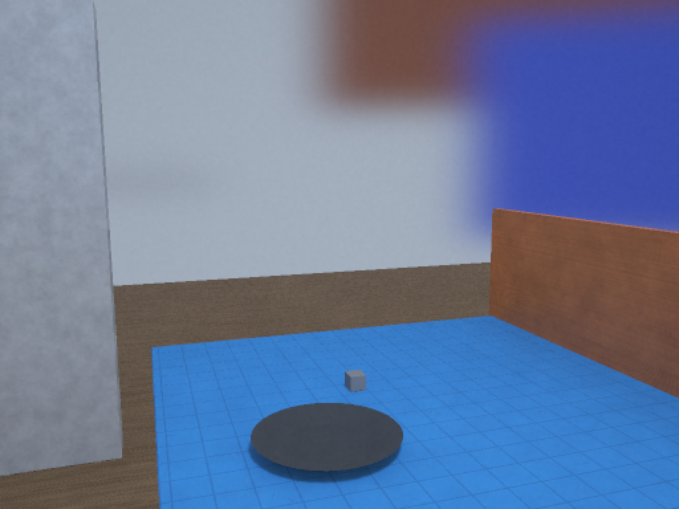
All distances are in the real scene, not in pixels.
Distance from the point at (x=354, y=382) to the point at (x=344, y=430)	164 mm
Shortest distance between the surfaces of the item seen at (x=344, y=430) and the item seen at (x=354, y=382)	95 mm
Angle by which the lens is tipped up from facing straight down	81 deg
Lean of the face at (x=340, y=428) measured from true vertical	88 deg
